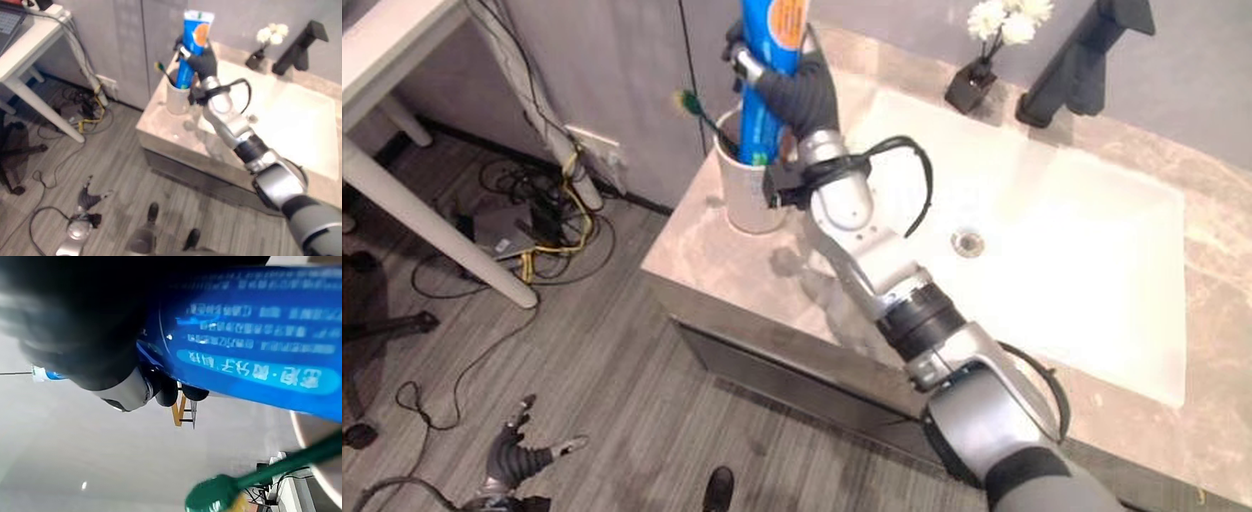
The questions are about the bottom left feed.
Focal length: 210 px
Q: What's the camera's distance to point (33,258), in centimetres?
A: 5 cm
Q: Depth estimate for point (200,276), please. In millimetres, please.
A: 74 mm
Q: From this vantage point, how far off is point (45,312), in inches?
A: 2 in
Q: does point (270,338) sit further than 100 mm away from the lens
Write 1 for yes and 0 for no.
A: 0
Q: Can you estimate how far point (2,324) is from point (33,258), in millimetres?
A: 24 mm
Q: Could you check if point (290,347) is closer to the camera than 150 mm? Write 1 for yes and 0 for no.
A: 1
